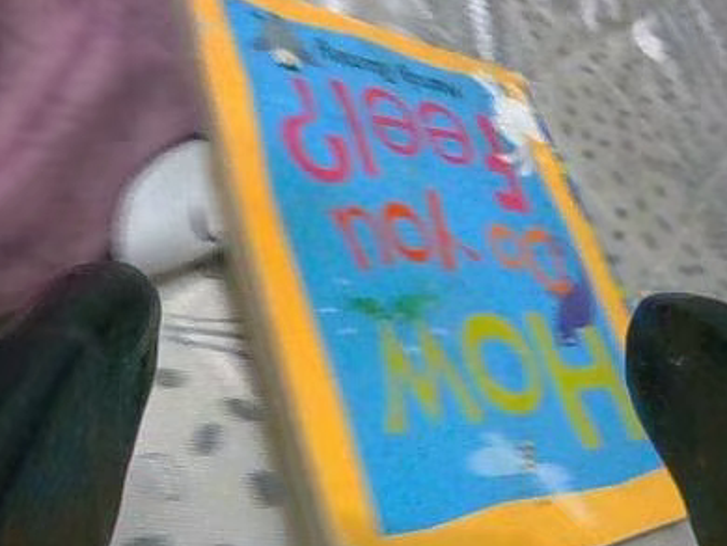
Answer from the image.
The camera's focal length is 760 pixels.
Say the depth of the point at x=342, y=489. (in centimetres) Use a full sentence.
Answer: From where the picture was taken, the point at x=342, y=489 is about 16 centimetres away.
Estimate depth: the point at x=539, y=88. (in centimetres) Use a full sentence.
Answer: In camera coordinates, the point at x=539, y=88 has a depth of 35 centimetres.
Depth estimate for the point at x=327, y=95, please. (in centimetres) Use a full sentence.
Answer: The camera sees the point at x=327, y=95 at a depth of 23 centimetres.
